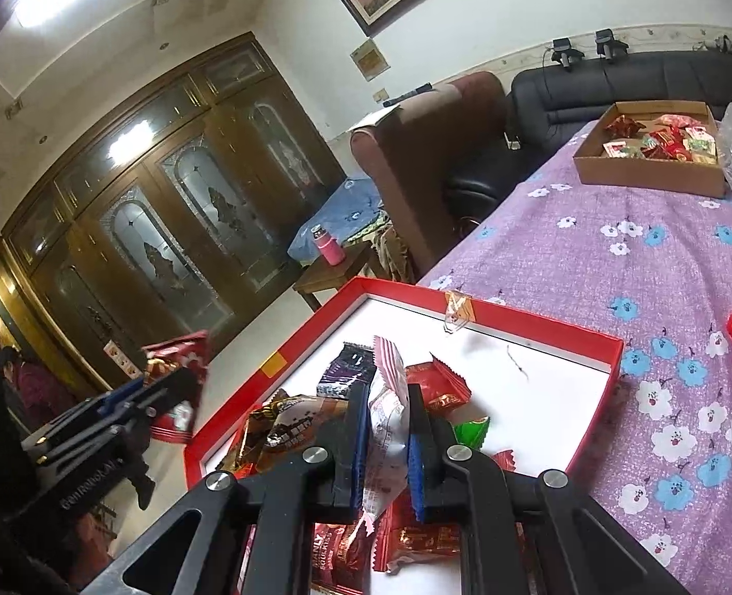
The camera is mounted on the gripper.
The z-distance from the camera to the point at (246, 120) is 2635 mm.
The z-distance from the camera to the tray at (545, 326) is 164 mm.
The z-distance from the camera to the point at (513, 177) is 1142 mm.
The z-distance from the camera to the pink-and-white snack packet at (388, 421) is 94 mm.
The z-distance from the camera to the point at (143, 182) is 2237 mm.
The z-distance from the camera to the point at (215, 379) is 2434 mm.
